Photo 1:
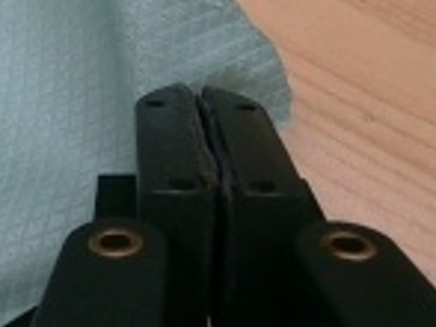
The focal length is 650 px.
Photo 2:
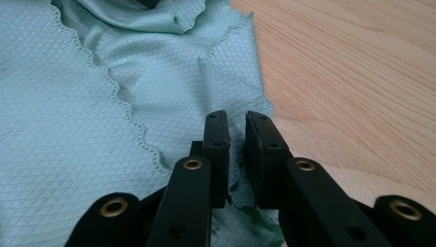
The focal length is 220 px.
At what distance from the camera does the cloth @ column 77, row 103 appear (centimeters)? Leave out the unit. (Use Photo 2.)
10.3
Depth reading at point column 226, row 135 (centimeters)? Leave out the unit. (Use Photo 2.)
7.8
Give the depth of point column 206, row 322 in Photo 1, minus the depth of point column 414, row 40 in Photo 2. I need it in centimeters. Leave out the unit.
-7.6
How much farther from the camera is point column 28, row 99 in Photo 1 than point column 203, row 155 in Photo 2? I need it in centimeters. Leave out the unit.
3.3
